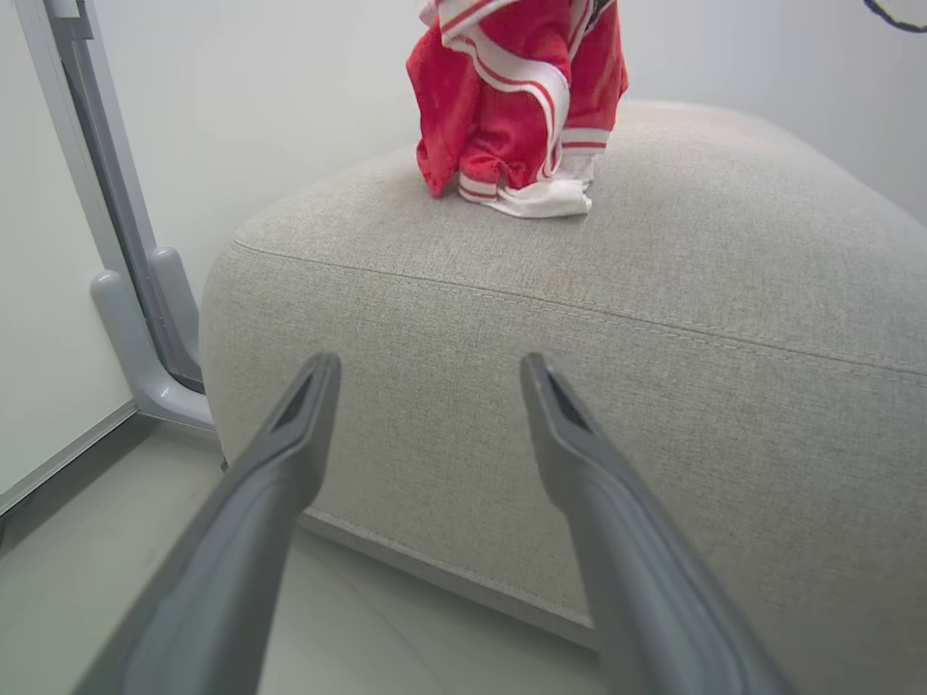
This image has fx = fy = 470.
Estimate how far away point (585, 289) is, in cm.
25.5
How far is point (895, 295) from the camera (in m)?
0.228
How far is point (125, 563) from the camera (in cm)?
48.1
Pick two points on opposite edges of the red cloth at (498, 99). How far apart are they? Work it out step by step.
Physical size ≈ 13.4 cm
Opposite edges: (417, 99), (618, 99)
Apparent size = 618 − 417 = 201 px
